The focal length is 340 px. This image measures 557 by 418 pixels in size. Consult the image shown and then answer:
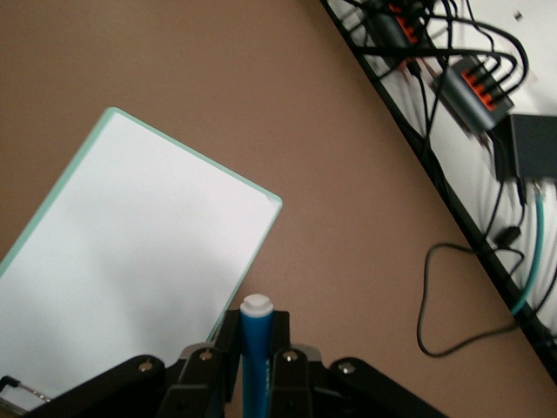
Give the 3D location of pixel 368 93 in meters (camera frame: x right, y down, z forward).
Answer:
(0.111, -0.147, 0.422)

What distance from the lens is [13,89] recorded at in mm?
362

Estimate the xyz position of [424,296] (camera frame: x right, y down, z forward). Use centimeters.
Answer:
(16.9, 10.1, 39.3)

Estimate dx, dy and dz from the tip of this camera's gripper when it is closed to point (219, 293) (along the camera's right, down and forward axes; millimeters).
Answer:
(-54, 29, 196)

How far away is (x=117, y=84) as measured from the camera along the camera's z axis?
0.378m

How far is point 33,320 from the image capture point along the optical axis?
0.331 m

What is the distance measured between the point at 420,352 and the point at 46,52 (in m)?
0.541

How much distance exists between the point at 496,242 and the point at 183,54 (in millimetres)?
450

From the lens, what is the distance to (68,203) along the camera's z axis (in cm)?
35.1

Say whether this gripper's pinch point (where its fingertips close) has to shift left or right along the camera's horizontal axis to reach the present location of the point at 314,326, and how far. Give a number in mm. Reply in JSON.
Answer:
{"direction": "right", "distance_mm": 48}

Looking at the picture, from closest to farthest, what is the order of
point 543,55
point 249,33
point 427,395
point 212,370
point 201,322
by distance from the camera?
1. point 212,370
2. point 201,322
3. point 427,395
4. point 249,33
5. point 543,55

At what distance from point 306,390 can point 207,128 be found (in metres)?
0.338

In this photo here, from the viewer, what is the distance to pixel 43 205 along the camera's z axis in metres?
0.348

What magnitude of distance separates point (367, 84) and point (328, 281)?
249 millimetres

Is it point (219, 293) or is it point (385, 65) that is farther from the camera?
point (385, 65)

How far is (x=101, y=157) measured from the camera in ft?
1.191

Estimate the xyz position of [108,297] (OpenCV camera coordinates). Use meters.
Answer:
(-0.177, 0.089, 0.343)

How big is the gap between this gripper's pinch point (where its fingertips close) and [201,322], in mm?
211

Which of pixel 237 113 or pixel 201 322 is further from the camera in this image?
pixel 237 113

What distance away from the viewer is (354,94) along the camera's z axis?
1.376 feet

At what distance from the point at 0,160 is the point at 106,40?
0.572 ft

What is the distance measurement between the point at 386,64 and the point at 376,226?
0.703 feet

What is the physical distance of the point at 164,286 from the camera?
353 mm

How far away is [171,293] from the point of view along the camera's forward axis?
1.157 feet

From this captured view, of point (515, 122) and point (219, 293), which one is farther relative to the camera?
point (515, 122)

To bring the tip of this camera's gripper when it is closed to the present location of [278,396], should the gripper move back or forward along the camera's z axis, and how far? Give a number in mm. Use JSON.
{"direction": "back", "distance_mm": 72}

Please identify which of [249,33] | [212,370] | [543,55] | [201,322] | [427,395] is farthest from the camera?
[543,55]
